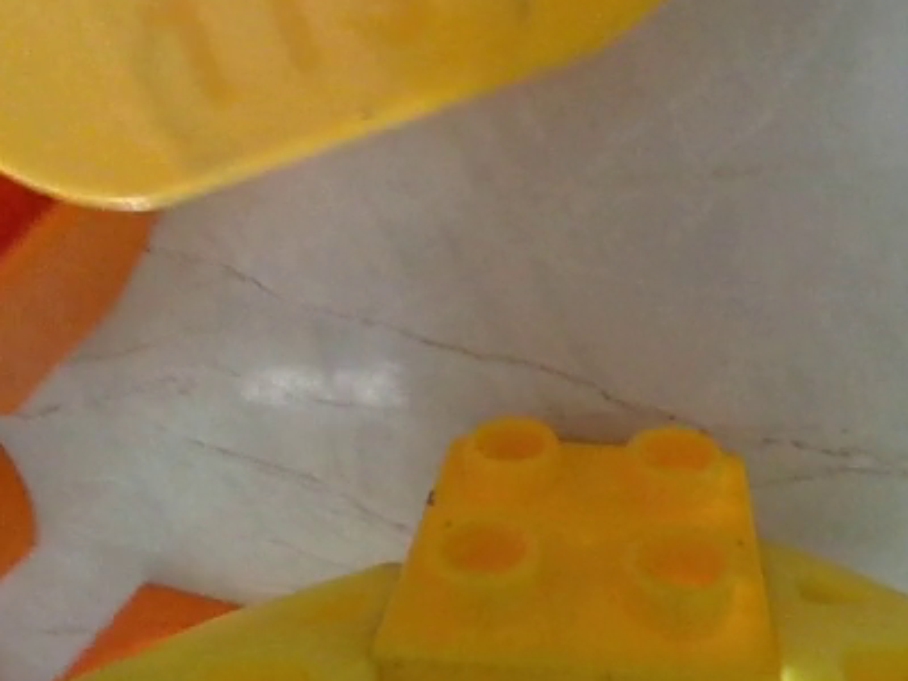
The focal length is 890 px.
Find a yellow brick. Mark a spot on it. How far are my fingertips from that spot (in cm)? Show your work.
Where the fingertips would meet: pixel (571, 605), depth ≈ 9.3 cm
Yellow brick: pixel (579, 652), depth ≈ 6.8 cm
Ahead = object depth - fingertip depth = 6.8 - 9.3 = -2.5 cm
Right of the fingertips ≈ 0.0 cm
Down from the fingertips ≈ -0.6 cm
Total distance = sqrt(ahead^2 + right^2 + down^2) = sqrt((-2.5)^2 + 0.0^2 + (-0.6)^2) = 2.6 cm
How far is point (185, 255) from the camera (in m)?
0.099
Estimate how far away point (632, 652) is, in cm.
6.8
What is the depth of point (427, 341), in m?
0.098
